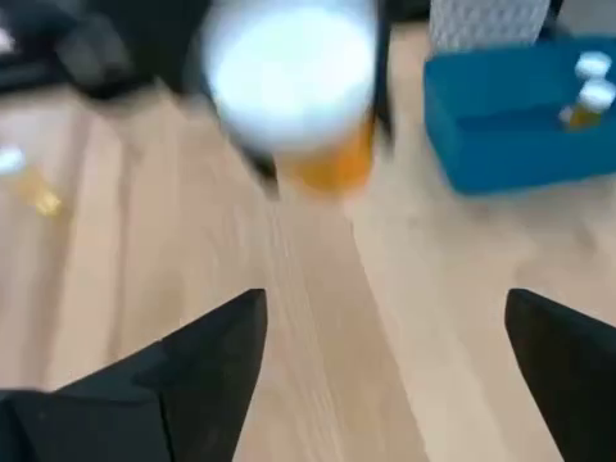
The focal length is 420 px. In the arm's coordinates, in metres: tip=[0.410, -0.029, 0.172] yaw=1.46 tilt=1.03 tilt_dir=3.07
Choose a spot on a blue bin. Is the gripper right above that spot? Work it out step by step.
Blue bin: at (499, 90)
Spot straight below the gripper: (381, 447)
Offset right in the image ≈ 0.133 m
Offset up in the image ≈ 0.314 m
Image right, in the arm's axes = (cos(yaw), sin(yaw)) = (cos(1.46), sin(1.46)) = (0.111, 0.994)
Image up, in the arm's axes = (-sin(yaw), cos(yaw)) = (-0.994, 0.111)
Move = offset right × image right + offset up × image up = 0.133 × (0.111, 0.994) + 0.314 × (-0.994, 0.111) = (-0.297, 0.167) m
Goal = tip + move = (0.410, -0.029) + (-0.297, 0.167) = (0.113, 0.138) m
Distance to move = √((-0.297)² + 0.167²) = 0.341 m
Lined up (within 0.02 m)? 0.341 ≥ 0.02, so no
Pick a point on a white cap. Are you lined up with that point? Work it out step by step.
White cap: at (593, 64)
Spot straight below the gripper: (381, 447)
Offset right in the image ≈ 0.202 m
Offset up in the image ≈ 0.291 m
Image right, in the arm's axes = (cos(yaw), sin(yaw)) = (cos(1.46), sin(1.46)) = (0.111, 0.994)
Image up, in the arm's axes = (-sin(yaw), cos(yaw)) = (-0.994, 0.111)
Move = offset right × image right + offset up × image up = 0.202 × (0.111, 0.994) + 0.291 × (-0.994, 0.111) = (-0.267, 0.233) m
Goal = tip + move = (0.410, -0.029) + (-0.267, 0.233) = (0.143, 0.204) m
Distance to move = √((-0.267)² + 0.233²) = 0.354 m
Lined up (within 0.02 m)? 0.354 ≥ 0.02, so no
